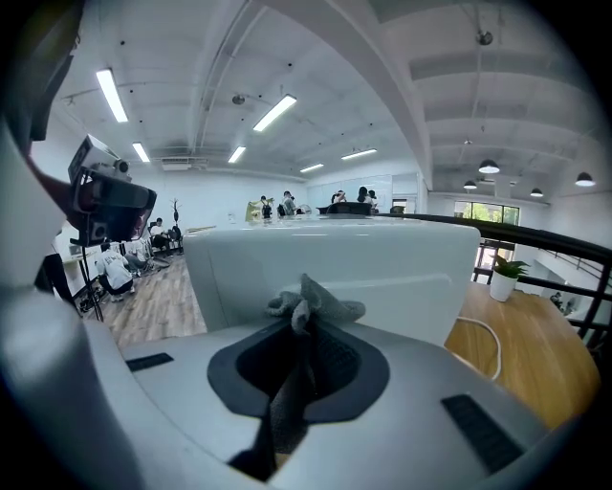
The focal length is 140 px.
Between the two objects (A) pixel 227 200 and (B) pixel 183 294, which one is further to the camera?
(A) pixel 227 200

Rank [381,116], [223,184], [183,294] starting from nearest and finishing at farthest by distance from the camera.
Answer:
1. [183,294]
2. [381,116]
3. [223,184]

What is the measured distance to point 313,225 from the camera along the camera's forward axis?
12.0 centimetres

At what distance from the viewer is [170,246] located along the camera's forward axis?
3.553 m

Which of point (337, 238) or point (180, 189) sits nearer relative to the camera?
point (337, 238)

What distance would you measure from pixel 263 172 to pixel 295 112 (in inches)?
110.20

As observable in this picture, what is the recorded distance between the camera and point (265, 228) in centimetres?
11.5

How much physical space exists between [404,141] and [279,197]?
5139 millimetres

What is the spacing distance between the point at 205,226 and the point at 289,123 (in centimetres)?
424.6

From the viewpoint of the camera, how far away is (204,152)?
12.053ft

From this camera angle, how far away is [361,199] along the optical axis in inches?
116.66

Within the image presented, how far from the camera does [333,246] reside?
10.5 cm

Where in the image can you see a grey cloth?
(311, 304)

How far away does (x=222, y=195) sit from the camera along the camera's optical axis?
183.32 inches

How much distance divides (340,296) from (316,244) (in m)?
0.047

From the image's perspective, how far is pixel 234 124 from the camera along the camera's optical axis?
9.894 feet

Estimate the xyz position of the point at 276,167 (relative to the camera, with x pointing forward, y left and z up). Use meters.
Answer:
(5.549, 1.187, 3.131)

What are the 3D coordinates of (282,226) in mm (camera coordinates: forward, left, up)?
(118, 19, 14)
